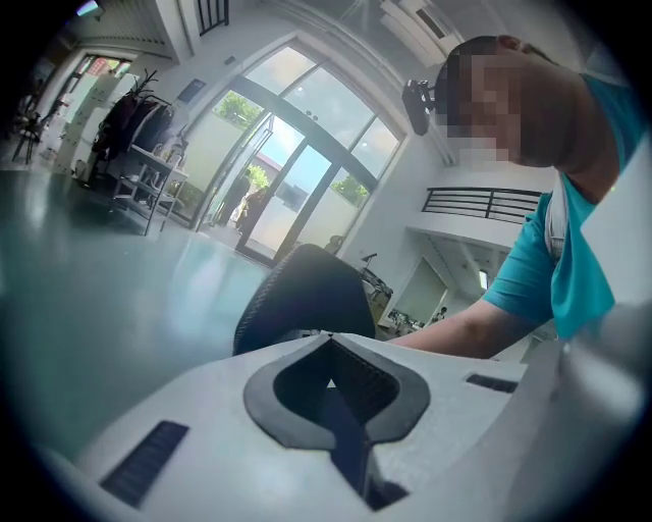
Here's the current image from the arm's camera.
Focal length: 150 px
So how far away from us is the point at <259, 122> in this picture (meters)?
The point at <259, 122> sits about 1.95 meters away.

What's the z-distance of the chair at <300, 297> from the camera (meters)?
About 0.33 meters from the camera.

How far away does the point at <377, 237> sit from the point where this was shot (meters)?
Estimated at 3.19 meters.

